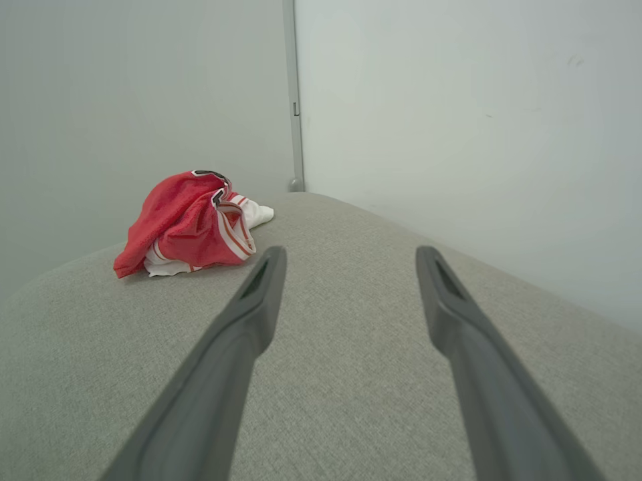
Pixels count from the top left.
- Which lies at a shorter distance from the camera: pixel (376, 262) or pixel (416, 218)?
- Pixel (376, 262)
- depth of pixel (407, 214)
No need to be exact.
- 740 millimetres
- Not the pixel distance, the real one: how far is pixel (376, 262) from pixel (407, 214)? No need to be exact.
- 360 millimetres
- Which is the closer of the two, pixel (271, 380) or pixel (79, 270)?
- Pixel (271, 380)
